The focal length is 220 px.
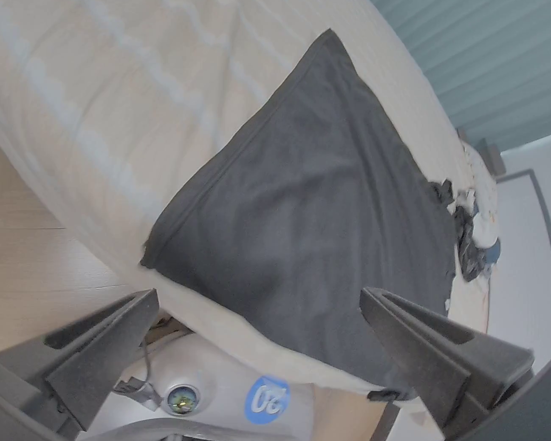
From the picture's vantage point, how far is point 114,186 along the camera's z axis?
4.76 inches

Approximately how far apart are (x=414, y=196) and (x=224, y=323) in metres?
0.390

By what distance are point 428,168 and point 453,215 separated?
0.686 ft

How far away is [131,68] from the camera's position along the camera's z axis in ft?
0.394

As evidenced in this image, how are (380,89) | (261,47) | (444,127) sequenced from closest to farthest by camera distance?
(261,47)
(380,89)
(444,127)

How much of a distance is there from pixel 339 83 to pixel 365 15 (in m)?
0.631

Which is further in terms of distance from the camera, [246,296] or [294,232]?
[294,232]

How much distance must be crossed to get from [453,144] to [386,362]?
45.30 inches

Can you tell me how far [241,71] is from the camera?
184mm

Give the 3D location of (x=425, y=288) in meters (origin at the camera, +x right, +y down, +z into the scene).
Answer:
(0.276, 0.132, 0.365)

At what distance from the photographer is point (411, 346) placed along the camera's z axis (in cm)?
6.4

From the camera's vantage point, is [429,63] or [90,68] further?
[429,63]

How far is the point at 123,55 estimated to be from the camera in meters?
0.116

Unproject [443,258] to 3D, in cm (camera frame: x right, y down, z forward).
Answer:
(39.0, 10.1, 45.2)

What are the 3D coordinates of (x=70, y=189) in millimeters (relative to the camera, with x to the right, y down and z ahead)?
(-147, -17, 119)

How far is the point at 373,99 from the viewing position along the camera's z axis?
1.084 feet

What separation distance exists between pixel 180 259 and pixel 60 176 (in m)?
0.109

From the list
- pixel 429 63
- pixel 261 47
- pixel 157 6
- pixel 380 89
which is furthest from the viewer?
pixel 429 63

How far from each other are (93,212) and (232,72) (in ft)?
0.561

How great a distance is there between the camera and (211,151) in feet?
0.505

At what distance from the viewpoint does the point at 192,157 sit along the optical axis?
0.145 m

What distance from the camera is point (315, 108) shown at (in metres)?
0.229

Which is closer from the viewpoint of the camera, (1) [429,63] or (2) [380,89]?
(2) [380,89]
